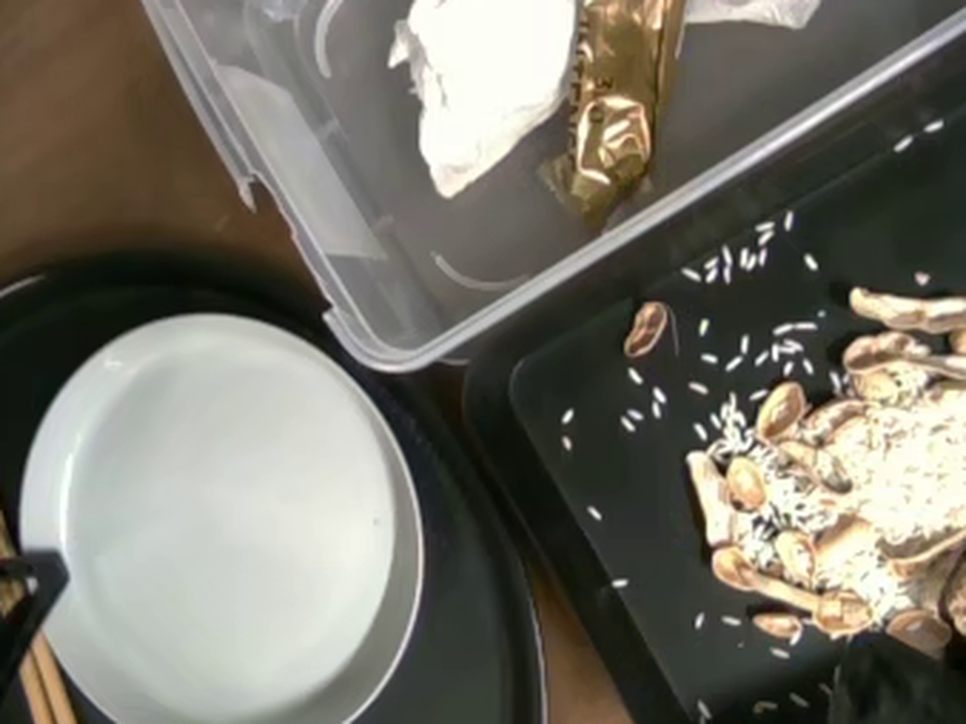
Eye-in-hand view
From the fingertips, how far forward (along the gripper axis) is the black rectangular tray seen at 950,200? ~24.2 centimeters
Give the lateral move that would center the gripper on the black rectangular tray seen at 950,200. right 19.5 centimeters
